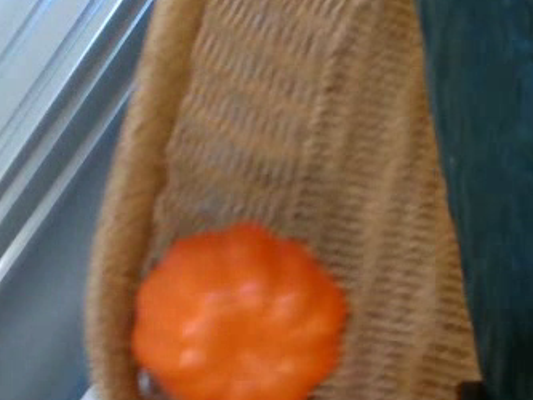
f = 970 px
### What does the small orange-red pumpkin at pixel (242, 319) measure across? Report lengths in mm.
Close to 79 mm.

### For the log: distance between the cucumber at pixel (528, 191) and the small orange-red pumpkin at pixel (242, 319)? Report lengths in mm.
approx 228 mm

